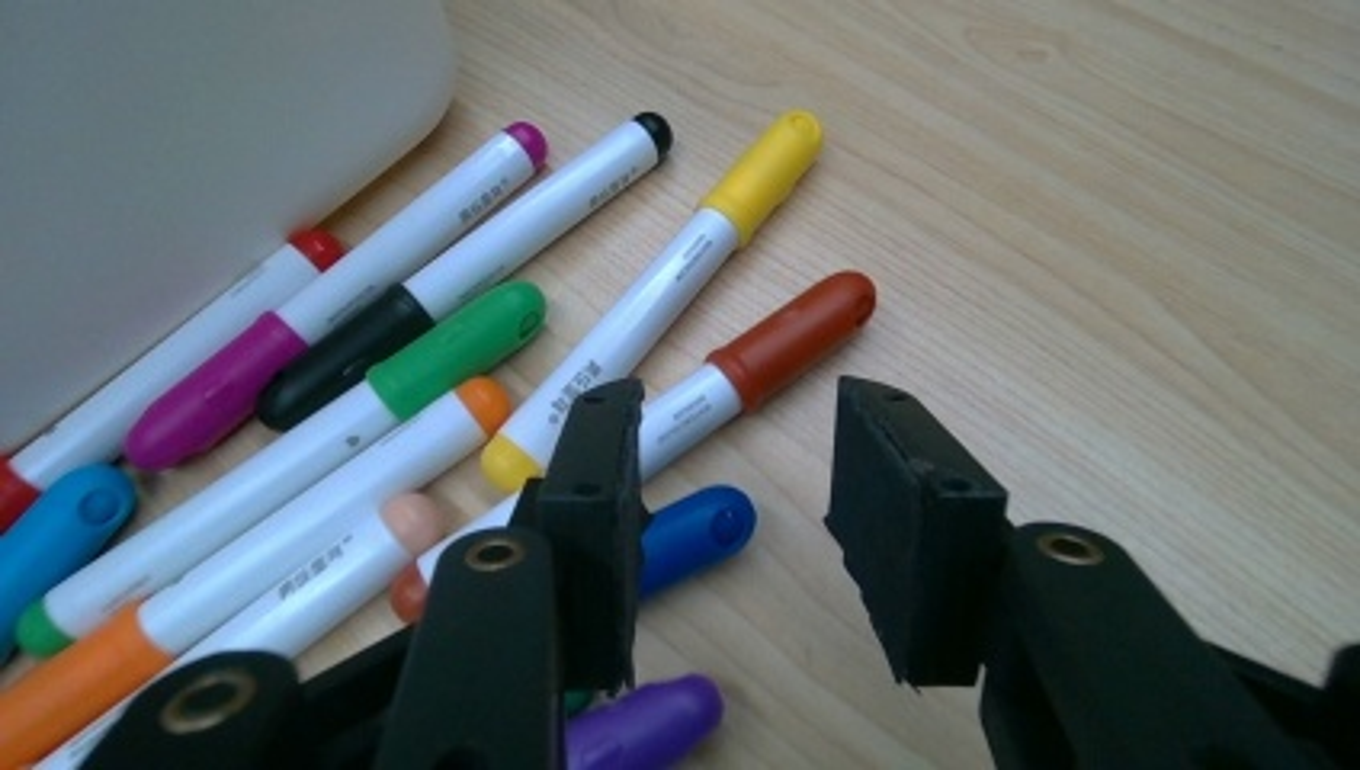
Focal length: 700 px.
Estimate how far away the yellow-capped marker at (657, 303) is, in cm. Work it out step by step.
Physical size: about 1.3 cm
Endpoints: (635, 284), (673, 318)
Size in pixels = sqrt((673 - 635)^2 + (318 - 284)^2) = 51 px
Depth = focal length * physical size / size in pixels = 700 * 1.3 / 51 = 17.8 cm
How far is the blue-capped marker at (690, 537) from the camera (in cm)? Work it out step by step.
Physical size: about 1.5 cm
Endpoints: (674, 505), (706, 569)
Size in pixels = sqrt((706 - 674)^2 + (569 - 505)^2) = 72 px
Depth = focal length * physical size / size in pixels = 700 * 1.5 / 72 = 14.6 cm
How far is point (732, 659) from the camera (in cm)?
15.3
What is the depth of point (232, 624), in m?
0.147
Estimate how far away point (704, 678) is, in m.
0.140
